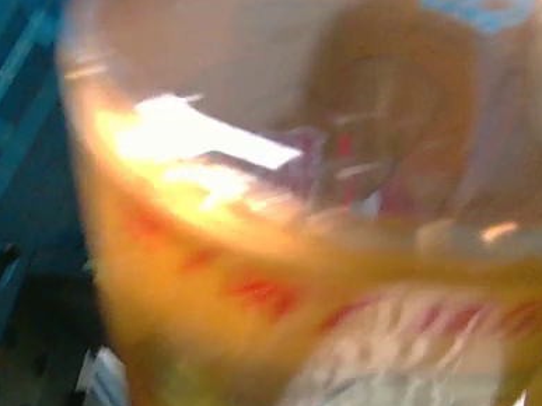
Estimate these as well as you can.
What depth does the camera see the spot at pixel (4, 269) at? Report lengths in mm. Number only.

168

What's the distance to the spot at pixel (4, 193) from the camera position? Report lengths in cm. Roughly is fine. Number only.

67

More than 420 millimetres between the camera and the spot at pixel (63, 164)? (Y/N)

Y.

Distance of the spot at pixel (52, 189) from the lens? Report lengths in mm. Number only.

704

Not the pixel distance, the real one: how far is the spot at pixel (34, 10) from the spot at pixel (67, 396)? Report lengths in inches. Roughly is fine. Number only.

24

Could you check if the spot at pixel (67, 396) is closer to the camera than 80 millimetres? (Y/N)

N.

